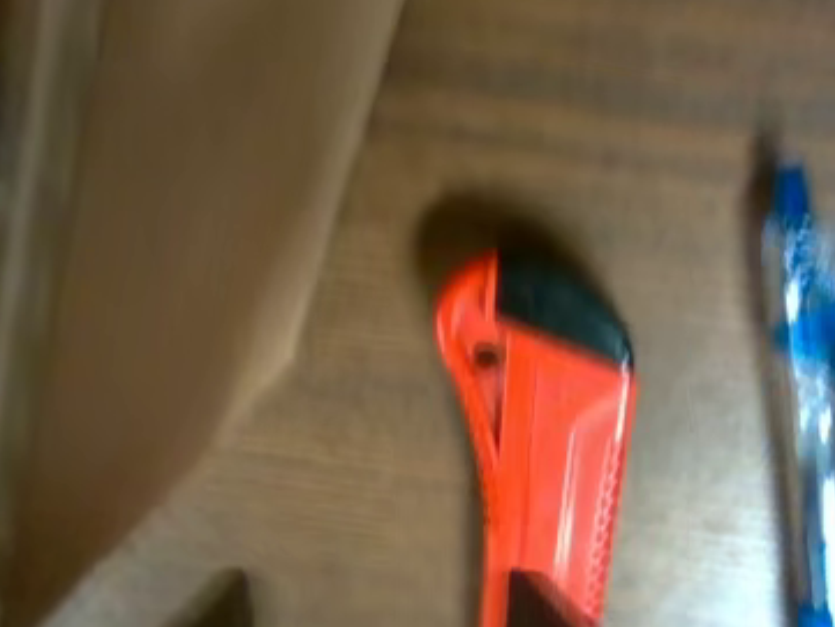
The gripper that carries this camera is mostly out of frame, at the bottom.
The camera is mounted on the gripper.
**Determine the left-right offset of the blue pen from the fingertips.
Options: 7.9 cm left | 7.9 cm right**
7.9 cm right

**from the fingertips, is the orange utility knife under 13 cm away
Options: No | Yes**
Yes

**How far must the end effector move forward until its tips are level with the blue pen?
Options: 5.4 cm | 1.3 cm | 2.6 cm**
5.4 cm

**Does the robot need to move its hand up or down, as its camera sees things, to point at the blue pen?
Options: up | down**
up

